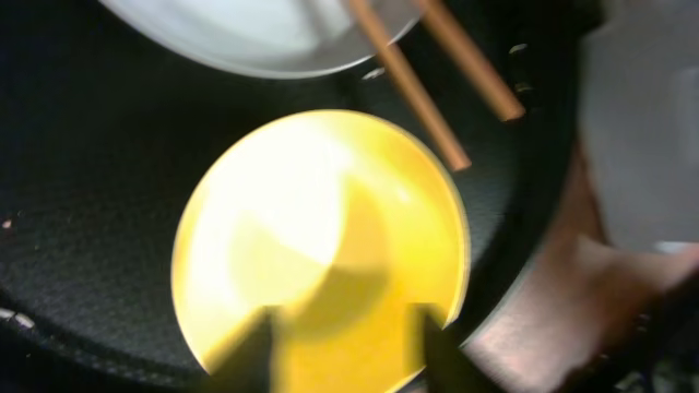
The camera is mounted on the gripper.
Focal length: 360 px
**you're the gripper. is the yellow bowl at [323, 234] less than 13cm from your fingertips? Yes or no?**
Yes

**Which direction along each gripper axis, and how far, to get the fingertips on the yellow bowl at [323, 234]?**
Left: 1.3cm; down: 2.4cm; forward: 8.3cm

